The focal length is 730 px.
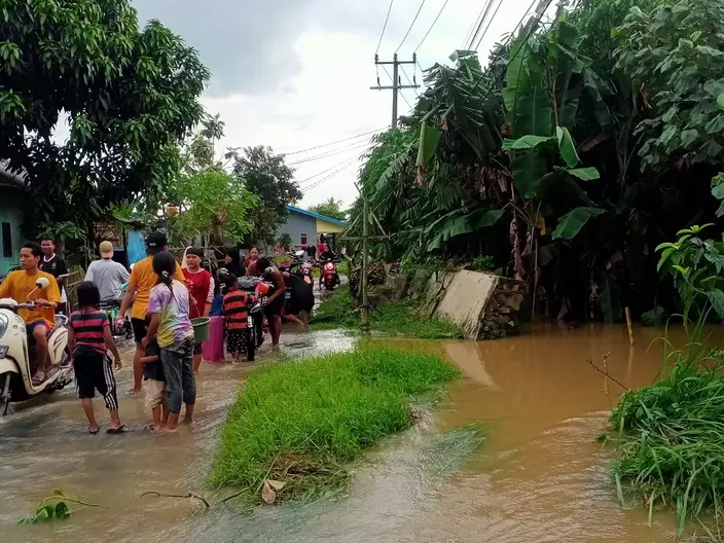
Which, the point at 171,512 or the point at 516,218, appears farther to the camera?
the point at 516,218

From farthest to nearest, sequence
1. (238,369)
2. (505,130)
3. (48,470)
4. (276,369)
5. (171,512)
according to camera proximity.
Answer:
(505,130), (238,369), (276,369), (48,470), (171,512)

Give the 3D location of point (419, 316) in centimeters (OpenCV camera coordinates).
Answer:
(107, 83, 1353)

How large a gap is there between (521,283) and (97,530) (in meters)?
8.53

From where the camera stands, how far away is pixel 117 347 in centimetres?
1189

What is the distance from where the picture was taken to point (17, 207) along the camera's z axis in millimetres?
14942

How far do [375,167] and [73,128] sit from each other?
6836 mm

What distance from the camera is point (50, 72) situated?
530 inches

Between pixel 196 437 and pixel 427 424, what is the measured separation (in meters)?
1.91

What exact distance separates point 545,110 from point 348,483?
26.8 ft

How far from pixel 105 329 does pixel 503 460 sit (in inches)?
138

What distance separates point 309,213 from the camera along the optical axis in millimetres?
51711

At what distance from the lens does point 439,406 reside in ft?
21.5

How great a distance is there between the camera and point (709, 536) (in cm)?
337

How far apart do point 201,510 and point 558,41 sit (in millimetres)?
9535

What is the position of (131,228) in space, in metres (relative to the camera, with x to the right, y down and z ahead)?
(-6.69, -1.22, 21.74)

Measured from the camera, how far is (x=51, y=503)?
447 centimetres

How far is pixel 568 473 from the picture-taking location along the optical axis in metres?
4.52

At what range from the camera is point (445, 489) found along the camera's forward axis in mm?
4384

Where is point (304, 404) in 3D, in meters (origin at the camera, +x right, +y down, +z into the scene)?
(-0.45, 1.07, 5.83)

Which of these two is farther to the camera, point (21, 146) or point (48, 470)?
point (21, 146)

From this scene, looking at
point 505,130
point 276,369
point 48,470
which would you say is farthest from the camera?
point 505,130

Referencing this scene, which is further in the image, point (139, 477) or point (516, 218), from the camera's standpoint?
point (516, 218)
